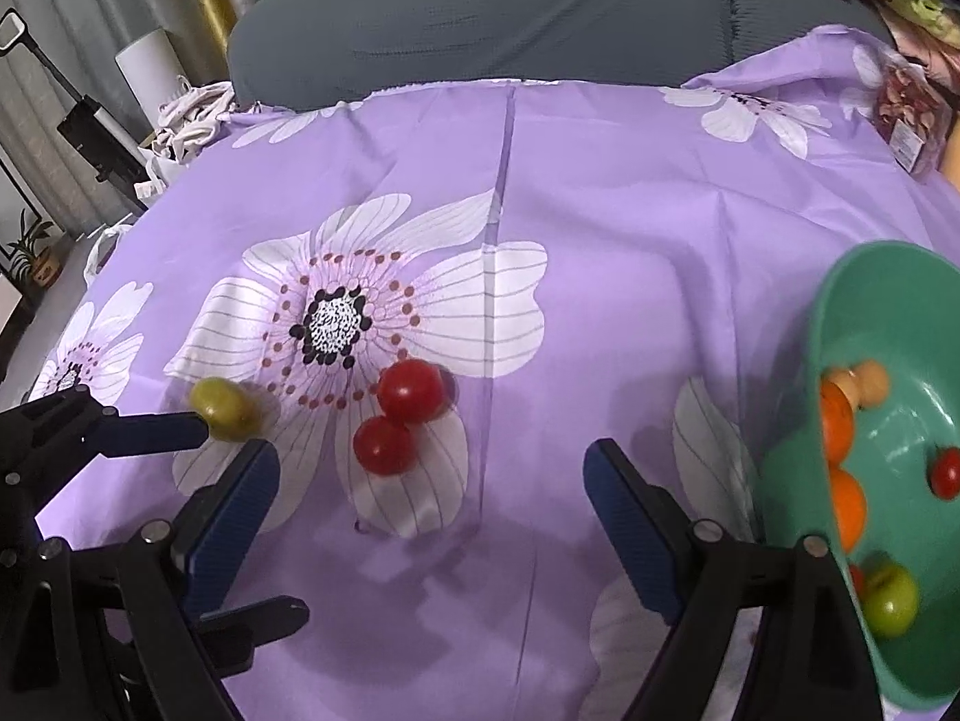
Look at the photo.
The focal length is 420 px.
Q: Checking: how far is the bright red tomato at x=383, y=443 from my camera right now? Use a full sentence.
A: Seen from the camera, the bright red tomato at x=383, y=443 lies at a depth of 18.0 centimeters.
Q: need width of the bright red tomato at x=383, y=443
Use a full sentence.
A: Measured across, the bright red tomato at x=383, y=443 comes to 2.7 centimeters.
